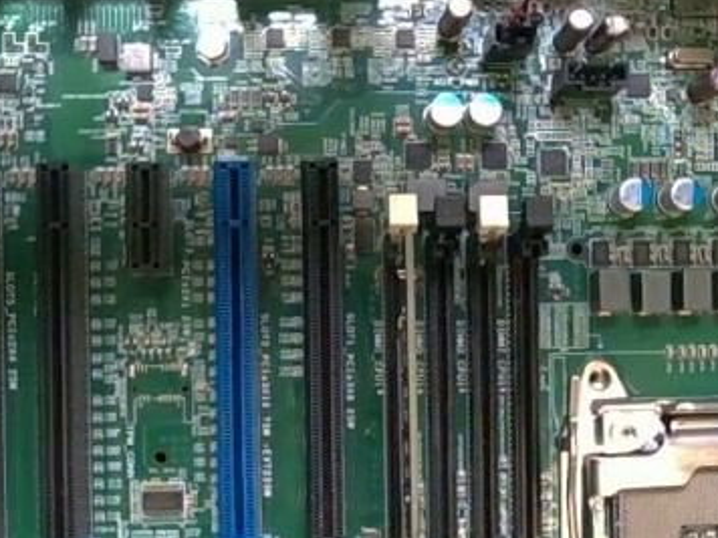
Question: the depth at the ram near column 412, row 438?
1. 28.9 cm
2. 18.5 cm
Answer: 2

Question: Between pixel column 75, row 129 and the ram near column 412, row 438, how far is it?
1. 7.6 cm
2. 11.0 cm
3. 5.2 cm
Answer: 2

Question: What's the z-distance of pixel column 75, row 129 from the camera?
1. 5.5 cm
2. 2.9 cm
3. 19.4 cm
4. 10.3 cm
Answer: 3

